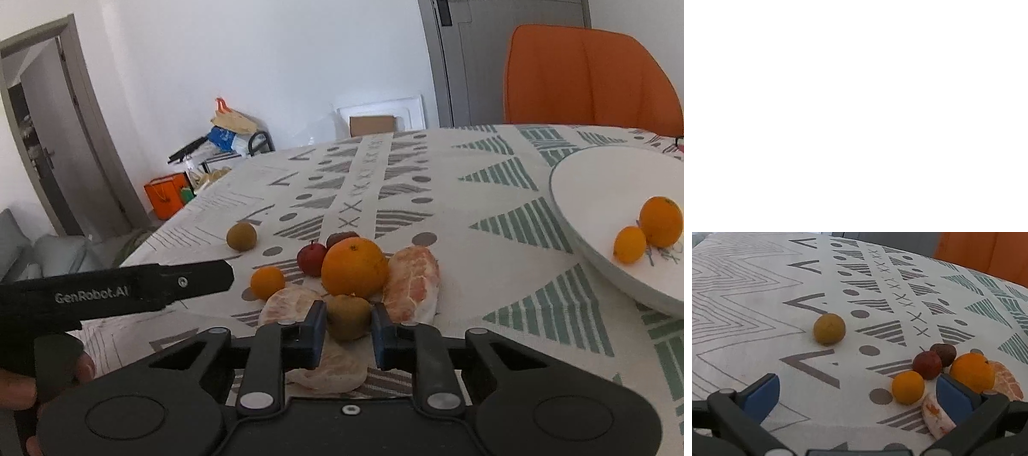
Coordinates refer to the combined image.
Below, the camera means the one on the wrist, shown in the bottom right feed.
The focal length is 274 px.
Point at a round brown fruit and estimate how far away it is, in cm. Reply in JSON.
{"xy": [830, 328], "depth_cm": 21.8}
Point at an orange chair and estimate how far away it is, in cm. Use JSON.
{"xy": [993, 241], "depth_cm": 76.7}
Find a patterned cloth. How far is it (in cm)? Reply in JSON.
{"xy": [734, 303], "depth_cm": 23.5}
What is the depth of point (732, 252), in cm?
31.7
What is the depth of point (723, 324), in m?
0.206
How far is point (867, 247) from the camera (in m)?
0.446
